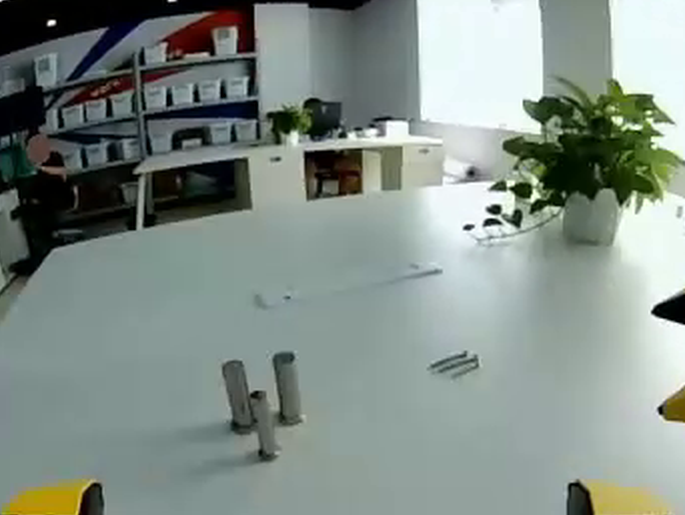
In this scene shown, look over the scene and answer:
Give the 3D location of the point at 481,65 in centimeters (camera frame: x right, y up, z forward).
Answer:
(129.8, 181.4, 352.7)

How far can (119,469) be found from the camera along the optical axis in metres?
0.284

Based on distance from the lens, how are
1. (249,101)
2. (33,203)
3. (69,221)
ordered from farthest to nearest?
(249,101), (69,221), (33,203)

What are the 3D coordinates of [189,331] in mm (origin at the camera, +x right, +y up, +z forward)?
(-196, -93, 512)

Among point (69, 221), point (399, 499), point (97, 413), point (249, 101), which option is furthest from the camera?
point (249, 101)

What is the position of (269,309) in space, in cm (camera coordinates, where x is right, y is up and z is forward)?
(-9.9, -7.0, 56.8)

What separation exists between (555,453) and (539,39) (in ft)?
11.325

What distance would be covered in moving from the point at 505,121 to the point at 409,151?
91.2 cm

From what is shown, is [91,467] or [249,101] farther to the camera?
[249,101]

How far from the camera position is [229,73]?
5019 mm

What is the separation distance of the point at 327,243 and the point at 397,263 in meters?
0.171

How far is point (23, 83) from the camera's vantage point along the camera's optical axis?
397.5 cm

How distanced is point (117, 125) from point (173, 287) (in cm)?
498.7

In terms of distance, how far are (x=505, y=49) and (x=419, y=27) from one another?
1.378 meters

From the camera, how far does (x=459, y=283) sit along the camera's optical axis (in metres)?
0.629

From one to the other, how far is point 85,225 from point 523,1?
16.332 feet

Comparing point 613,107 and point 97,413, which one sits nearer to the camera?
point 97,413

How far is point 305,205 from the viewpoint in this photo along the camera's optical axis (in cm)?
115.5

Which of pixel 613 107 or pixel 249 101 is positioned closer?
pixel 613 107

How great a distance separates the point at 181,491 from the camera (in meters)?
0.269

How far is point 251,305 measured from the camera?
58.0cm

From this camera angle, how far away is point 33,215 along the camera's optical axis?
3.178 m

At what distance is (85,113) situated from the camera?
4363 millimetres
